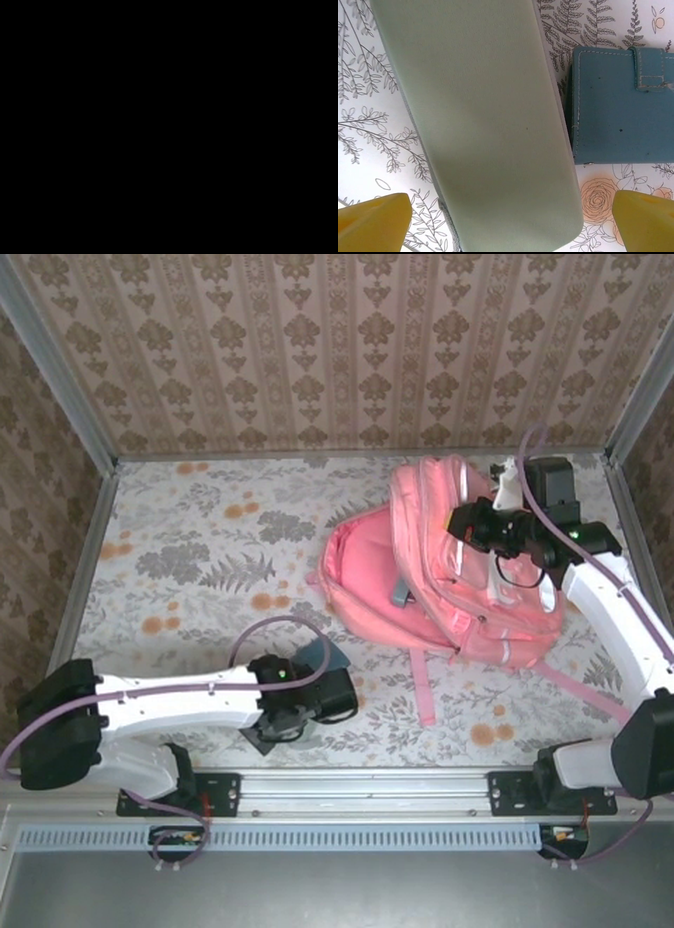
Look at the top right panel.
Input: Tell me the gap between the fingertips and the pale green pencil case near (485, 115). Use a full sentence.
Output: From the end effector fingertips to the pale green pencil case near (485, 115) it is 0.041 m.
Input: how much sideways and how much vertical for the gripper to target the blue wallet near (616, 105)
Use a full sentence.
Output: In the plane perpendicular to the gripper's axis, the tool must move to align with the blue wallet near (616, 105) by 0.068 m right and 0.027 m up.
Input: Tell me the distance from the camera to the blue wallet near (616, 105). Use a full sentence.
Output: From the viewpoint of this photo, the blue wallet near (616, 105) is 0.131 m away.
